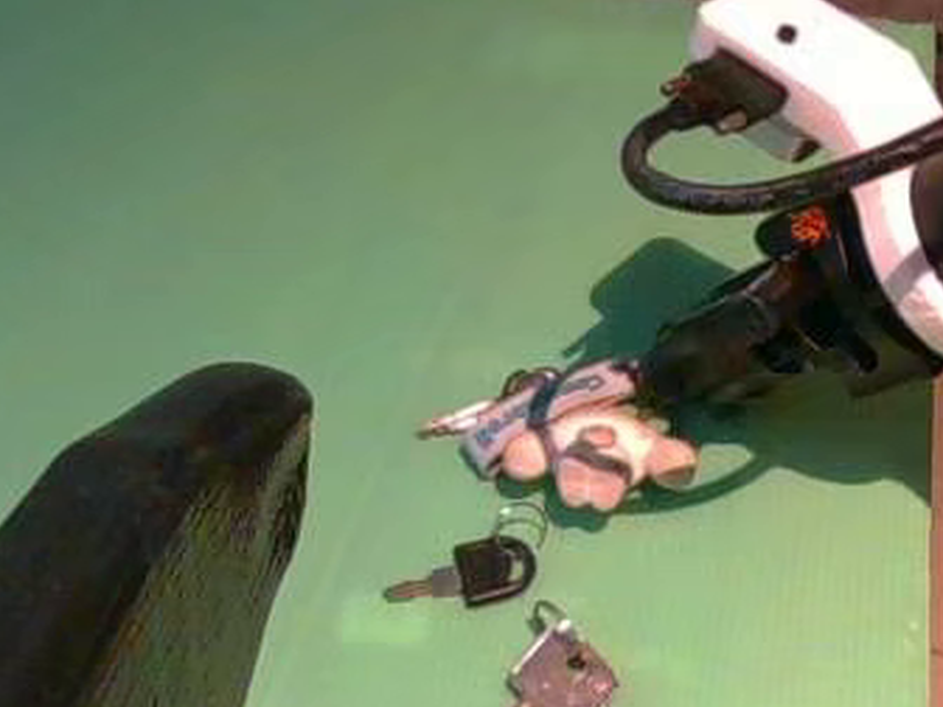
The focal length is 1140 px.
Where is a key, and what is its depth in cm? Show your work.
Position in the image: (495, 568)
Endpoints: (390, 600), (535, 556)
Apparent span = sqrt((535 - 390)^2 + (600 - 556)^2) = 152 px
Actual span ≈ 4.0 cm
Distance from the camera = focal length * actual span / apparent span = 1140 * 4.0 / 152 = 30.0 cm
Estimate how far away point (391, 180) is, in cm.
42.5
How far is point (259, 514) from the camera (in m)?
0.088
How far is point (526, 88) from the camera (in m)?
0.470
